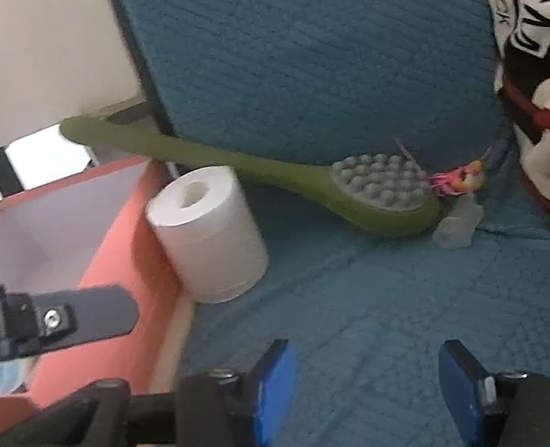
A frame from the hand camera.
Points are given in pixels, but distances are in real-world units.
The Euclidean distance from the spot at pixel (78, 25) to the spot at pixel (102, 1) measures 4.8 cm.
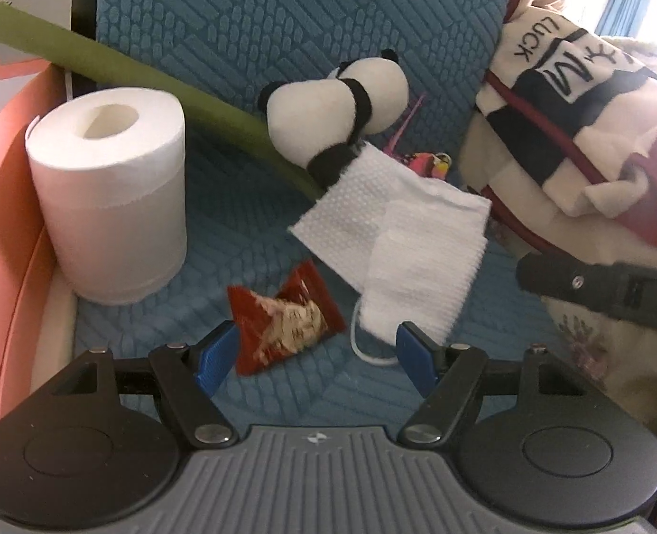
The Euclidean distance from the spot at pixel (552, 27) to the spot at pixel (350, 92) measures 22.8 cm.
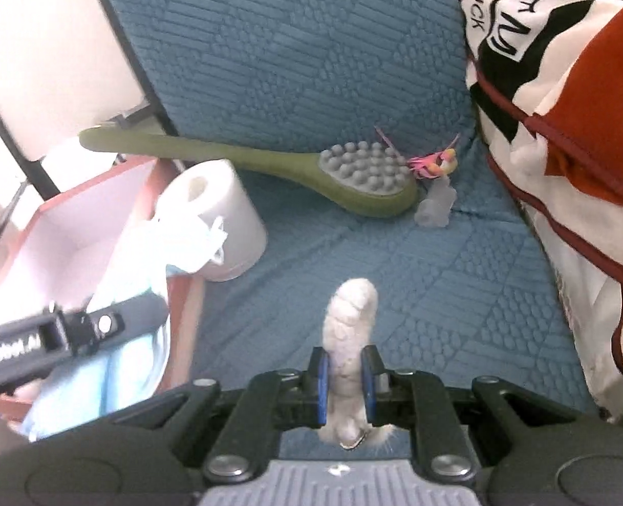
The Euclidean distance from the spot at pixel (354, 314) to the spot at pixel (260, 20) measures 34.3 cm.
